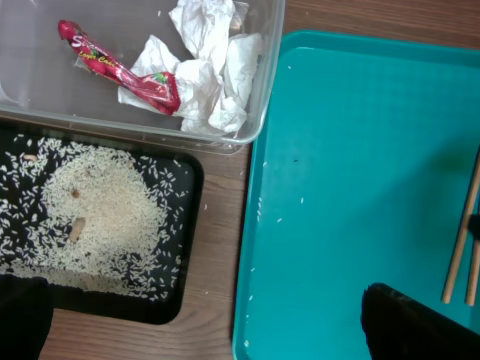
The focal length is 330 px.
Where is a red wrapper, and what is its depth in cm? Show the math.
Position in the image: (153, 86)
Opposite edges: (59, 31), (180, 101)
Size in pixels = √((180 - 59)² + (101 - 31)²) = 140 px
Actual size ≈ 13.4 cm
Depth = focal length · actual size / size in pixels = 330 · 13.4 / 140 = 31.6 cm
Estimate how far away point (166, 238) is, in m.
0.379
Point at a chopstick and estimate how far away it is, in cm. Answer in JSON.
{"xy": [475, 181], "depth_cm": 38.5}
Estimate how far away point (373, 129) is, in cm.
38.4
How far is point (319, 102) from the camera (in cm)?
38.2
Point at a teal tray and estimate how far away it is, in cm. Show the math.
Position in the image: (366, 144)
Opposite edges: (248, 192), (459, 217)
Size in pixels = √((459 - 248)² + (217 - 192)²) = 212 px
Actual size ≈ 25.9 cm
Depth = focal length · actual size / size in pixels = 330 · 25.9 / 212 = 40.3 cm
